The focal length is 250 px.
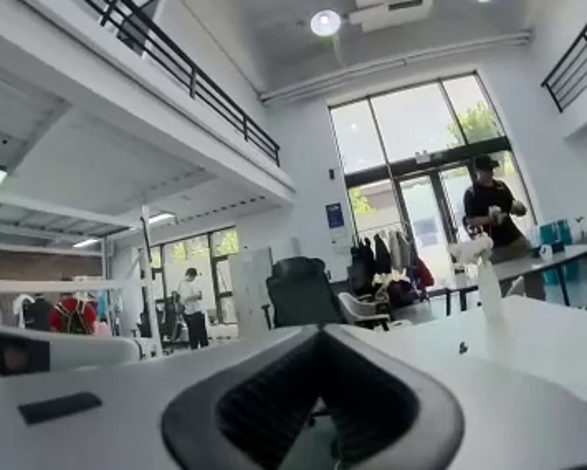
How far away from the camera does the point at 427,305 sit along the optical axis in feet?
12.428

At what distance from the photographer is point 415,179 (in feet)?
13.934

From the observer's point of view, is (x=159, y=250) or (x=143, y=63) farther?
(x=159, y=250)

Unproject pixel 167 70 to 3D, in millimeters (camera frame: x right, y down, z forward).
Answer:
(-1408, -1733, 2252)

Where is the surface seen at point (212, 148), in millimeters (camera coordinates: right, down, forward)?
(-869, -900, 2502)

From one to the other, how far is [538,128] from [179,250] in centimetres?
818.3

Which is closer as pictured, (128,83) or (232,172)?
(128,83)

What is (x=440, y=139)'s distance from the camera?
4.107m

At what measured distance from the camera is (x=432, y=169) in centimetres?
412.9

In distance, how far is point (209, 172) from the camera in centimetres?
318.4

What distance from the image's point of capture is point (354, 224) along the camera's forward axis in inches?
177.10

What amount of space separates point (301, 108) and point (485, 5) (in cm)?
465.3

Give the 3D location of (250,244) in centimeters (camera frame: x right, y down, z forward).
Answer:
(-86.7, 18.9, 505.4)

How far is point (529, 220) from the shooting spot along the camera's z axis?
3380 mm

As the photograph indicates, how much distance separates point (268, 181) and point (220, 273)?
103.86 inches

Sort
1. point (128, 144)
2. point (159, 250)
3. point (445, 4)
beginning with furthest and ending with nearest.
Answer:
1. point (159, 250)
2. point (445, 4)
3. point (128, 144)

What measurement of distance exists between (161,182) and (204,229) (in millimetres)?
2132

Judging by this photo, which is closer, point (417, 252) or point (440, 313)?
point (440, 313)

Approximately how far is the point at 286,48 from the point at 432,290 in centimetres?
558.0

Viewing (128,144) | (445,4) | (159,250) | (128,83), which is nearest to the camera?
(128,83)

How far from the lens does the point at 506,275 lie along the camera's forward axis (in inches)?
48.64

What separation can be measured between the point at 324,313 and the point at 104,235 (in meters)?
1.841

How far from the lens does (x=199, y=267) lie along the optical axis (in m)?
5.651
